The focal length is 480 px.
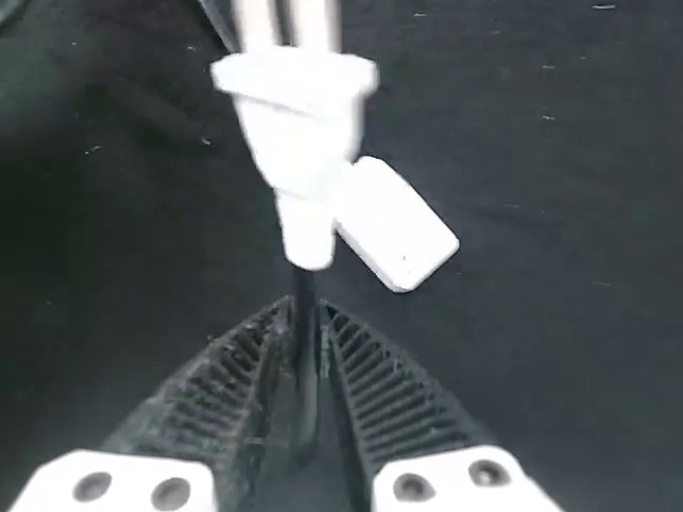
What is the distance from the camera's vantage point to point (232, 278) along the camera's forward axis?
192 mm

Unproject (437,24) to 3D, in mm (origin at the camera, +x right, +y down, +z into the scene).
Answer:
(45, -99, 215)

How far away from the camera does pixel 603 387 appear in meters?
0.219

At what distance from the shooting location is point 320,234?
0.111 metres

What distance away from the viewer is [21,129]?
0.598 feet

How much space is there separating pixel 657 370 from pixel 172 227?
0.739 ft

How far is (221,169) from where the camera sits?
19.5cm

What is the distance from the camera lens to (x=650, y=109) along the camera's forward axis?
0.233 metres

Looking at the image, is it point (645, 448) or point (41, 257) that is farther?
point (645, 448)

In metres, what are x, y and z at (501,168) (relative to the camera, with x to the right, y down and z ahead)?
(0.074, -0.036, 0.217)

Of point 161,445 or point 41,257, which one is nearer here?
point 161,445

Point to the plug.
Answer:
[300,118]

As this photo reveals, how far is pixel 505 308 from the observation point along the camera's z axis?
8.36 inches

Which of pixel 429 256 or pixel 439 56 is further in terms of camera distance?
pixel 439 56

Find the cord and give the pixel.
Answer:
(306,364)

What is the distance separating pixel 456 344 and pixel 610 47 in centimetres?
16.0

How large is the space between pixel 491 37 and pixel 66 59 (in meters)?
0.178

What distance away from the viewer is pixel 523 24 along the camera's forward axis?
22.3 centimetres

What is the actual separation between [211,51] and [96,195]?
0.240 ft
